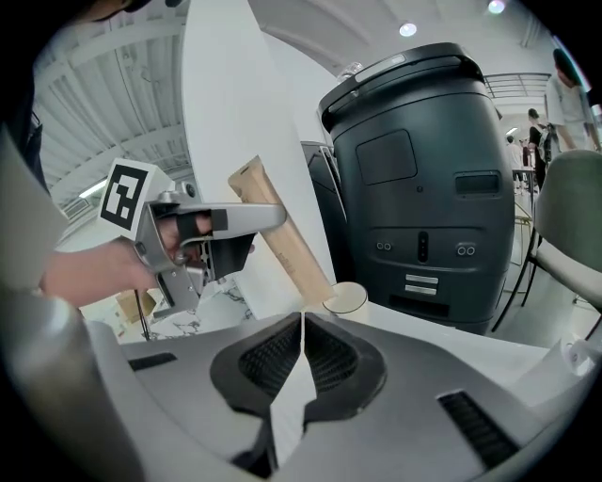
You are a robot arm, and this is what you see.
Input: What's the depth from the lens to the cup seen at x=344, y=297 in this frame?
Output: ~22.7 centimeters
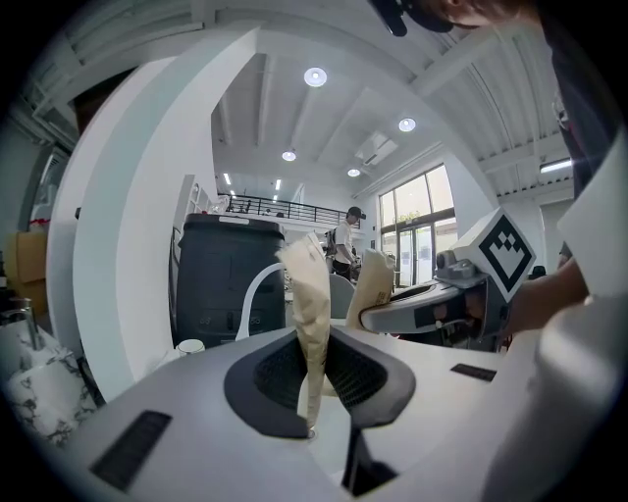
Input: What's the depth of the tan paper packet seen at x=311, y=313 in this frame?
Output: ~8.2 centimeters
